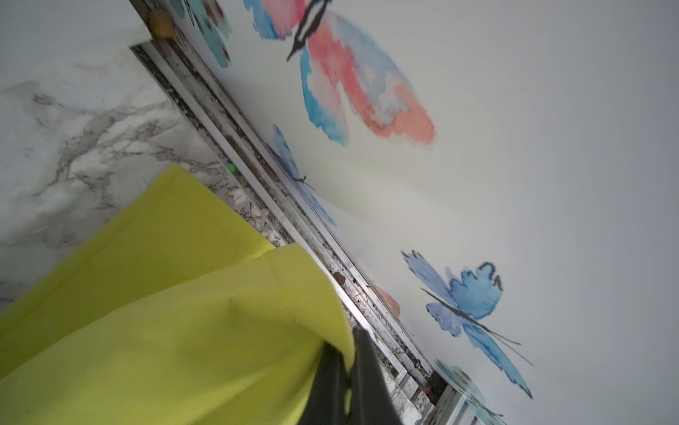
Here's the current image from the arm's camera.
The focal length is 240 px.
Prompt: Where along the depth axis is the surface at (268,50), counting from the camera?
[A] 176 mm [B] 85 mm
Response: [A]

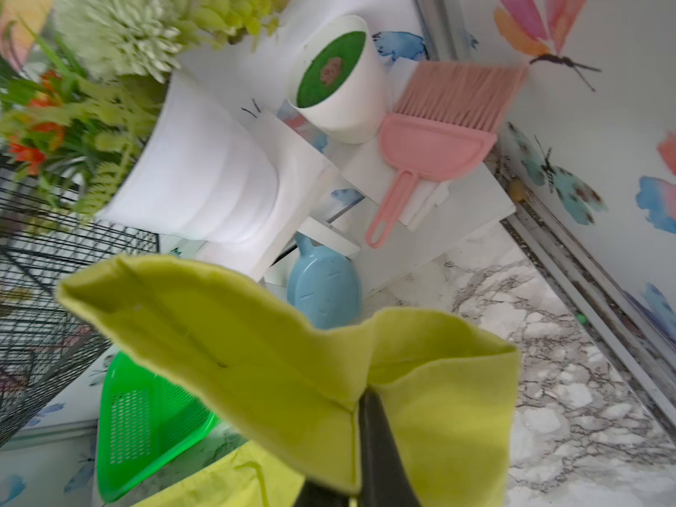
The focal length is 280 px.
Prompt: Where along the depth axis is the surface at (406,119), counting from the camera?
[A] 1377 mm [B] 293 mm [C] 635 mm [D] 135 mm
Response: [B]

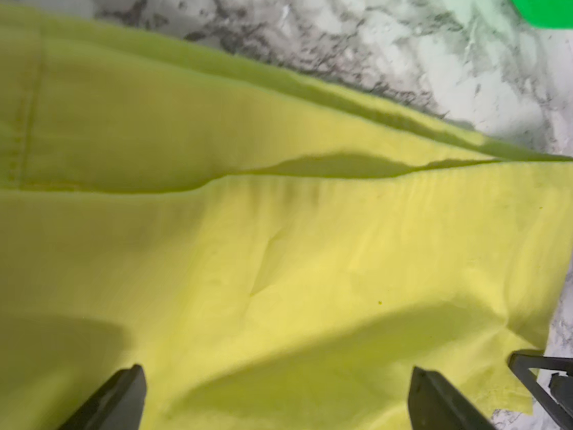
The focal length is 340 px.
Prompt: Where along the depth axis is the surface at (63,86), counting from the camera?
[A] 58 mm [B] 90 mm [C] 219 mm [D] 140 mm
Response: [B]

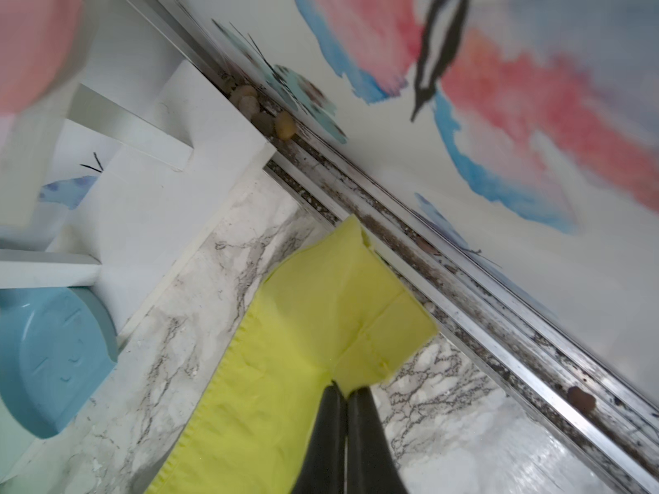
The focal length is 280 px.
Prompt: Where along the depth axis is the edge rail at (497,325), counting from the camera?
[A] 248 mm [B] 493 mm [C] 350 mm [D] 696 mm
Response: [A]

